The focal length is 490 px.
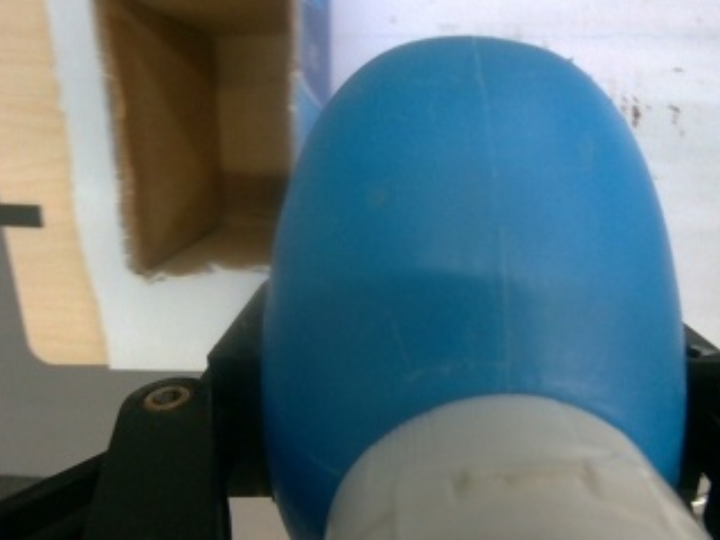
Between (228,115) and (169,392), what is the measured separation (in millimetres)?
381

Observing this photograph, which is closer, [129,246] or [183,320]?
[129,246]

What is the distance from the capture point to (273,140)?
0.422 meters

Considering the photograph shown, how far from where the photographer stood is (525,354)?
60mm

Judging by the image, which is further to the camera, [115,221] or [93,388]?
[93,388]

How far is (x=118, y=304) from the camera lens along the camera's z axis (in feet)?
1.568

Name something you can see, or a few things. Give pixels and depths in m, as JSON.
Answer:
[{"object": "blue plastic bottle", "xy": [475, 226], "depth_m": 0.065}]

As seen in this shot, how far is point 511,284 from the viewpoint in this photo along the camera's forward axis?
6.2cm

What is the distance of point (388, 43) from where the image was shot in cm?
39.7

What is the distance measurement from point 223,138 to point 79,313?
23.2 cm

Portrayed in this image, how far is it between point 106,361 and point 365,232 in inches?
19.72

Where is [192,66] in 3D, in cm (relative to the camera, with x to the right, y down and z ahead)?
(-12.1, -14.7, 36.1)

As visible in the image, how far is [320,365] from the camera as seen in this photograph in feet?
0.221

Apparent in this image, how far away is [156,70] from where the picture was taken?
0.307m

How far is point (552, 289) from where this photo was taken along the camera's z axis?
6.2 centimetres

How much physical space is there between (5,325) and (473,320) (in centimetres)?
143.6

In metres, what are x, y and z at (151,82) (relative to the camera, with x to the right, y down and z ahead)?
(-0.124, -0.113, 0.301)
